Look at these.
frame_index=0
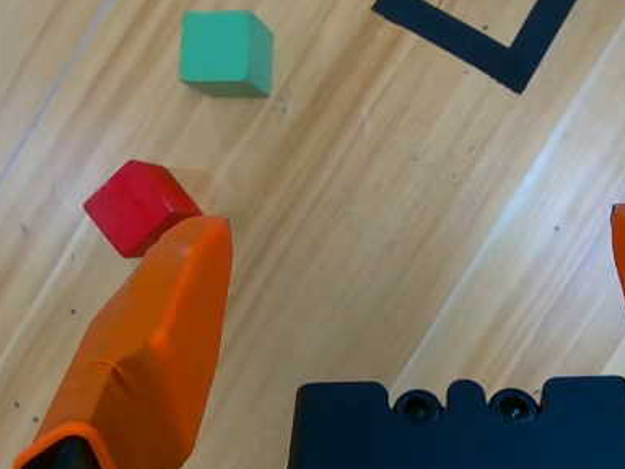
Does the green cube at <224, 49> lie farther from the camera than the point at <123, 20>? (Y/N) N
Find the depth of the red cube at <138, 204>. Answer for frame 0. 14.4 in
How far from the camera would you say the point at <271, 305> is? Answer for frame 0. 15.3 in
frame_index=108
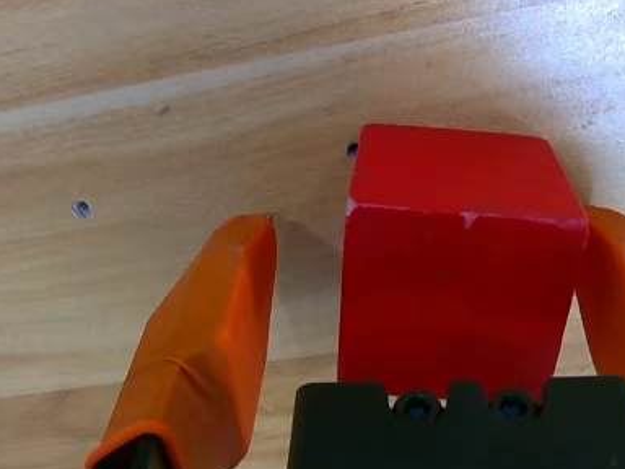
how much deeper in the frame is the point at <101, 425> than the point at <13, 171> 1.5 in
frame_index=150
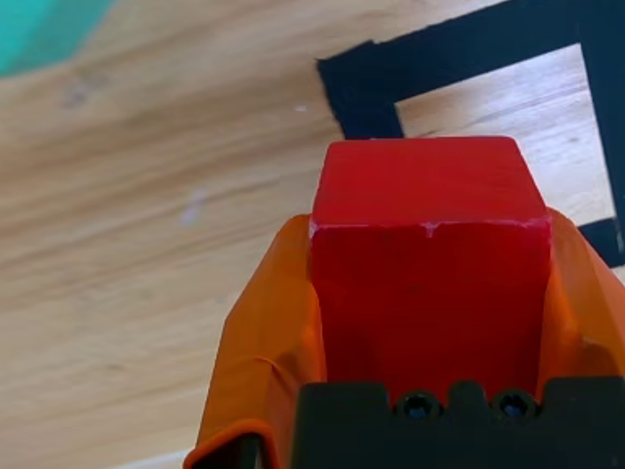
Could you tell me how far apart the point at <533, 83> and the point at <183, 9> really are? 4.5 in
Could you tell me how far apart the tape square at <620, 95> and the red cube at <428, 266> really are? 5.2 in
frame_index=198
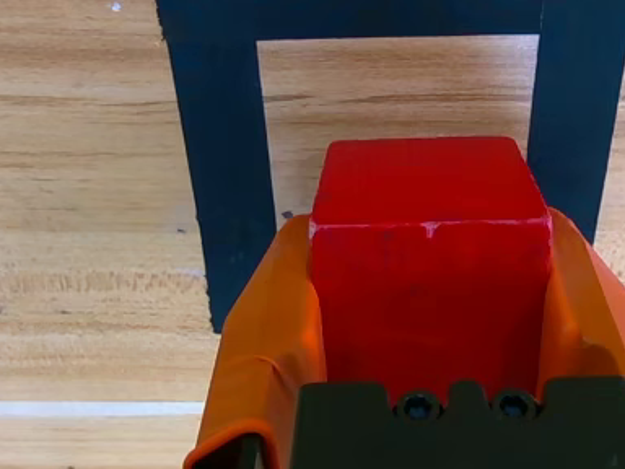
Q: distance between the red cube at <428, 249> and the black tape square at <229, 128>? 2.6 in
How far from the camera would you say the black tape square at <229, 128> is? 6.0 in
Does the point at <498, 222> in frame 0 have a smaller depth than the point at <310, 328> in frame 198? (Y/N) N
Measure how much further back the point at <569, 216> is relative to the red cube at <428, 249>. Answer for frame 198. 1.9 in
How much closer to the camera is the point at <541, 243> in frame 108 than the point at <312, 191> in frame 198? 2.2 in
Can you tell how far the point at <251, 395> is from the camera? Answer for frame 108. 4.8 in
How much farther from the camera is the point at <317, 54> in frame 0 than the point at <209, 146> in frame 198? 9.0 in
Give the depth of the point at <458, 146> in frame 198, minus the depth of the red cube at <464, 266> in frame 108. 0.9 in
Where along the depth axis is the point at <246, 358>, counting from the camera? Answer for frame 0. 15.4 in
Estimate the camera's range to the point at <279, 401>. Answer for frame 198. 3.8 in
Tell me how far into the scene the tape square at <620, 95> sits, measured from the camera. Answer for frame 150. 7.8 in
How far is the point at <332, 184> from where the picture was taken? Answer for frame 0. 15.0 in
